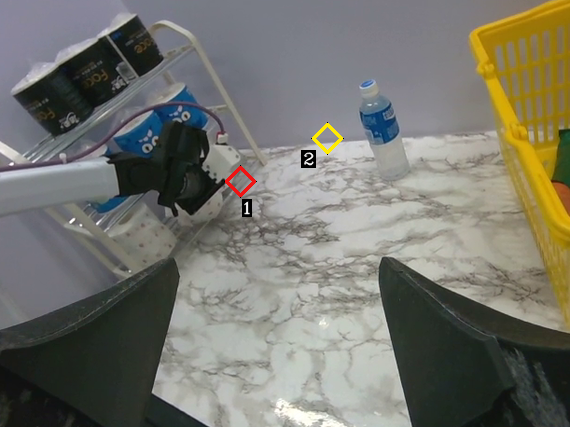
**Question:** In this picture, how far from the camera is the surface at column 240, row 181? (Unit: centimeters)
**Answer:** It's roughly 102.8 centimeters from the lens.

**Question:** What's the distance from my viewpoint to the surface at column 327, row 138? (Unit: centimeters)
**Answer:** Maybe 98.0 centimeters.

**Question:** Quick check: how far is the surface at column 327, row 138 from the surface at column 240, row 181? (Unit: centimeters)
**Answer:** 26.8 centimeters

